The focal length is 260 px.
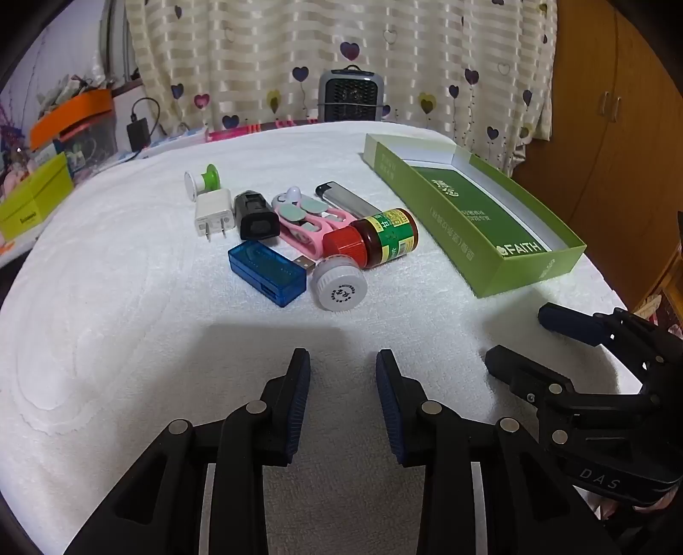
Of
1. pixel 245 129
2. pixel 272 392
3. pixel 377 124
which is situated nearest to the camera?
pixel 272 392

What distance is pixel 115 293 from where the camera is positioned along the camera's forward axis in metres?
0.141

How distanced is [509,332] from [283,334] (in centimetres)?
13.9

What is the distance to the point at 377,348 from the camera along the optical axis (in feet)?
0.435

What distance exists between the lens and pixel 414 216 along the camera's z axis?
0.729 feet

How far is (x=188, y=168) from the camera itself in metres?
0.281

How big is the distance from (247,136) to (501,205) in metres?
0.392

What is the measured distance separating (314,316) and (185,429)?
0.093 metres

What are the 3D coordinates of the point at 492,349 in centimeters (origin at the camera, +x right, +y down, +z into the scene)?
(8.3, 3.3, 12.5)

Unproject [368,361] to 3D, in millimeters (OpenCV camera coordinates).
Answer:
(14, 36, 127)

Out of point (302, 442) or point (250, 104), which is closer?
point (302, 442)

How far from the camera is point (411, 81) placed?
608mm

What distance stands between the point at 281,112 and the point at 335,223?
0.632m

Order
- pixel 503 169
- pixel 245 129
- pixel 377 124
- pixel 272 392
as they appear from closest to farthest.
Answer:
1. pixel 272 392
2. pixel 377 124
3. pixel 245 129
4. pixel 503 169

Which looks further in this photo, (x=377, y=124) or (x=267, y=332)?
(x=377, y=124)

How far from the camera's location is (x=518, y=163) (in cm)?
77.3

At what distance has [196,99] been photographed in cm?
51.4

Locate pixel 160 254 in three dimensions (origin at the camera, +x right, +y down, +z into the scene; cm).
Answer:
(-14.2, -2.8, 17.1)

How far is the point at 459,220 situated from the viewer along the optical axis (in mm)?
164

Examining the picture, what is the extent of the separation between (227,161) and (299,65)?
0.456 metres

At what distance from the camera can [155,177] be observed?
0.268 metres

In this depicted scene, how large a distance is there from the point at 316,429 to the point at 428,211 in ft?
0.582

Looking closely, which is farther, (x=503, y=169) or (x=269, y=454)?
(x=503, y=169)
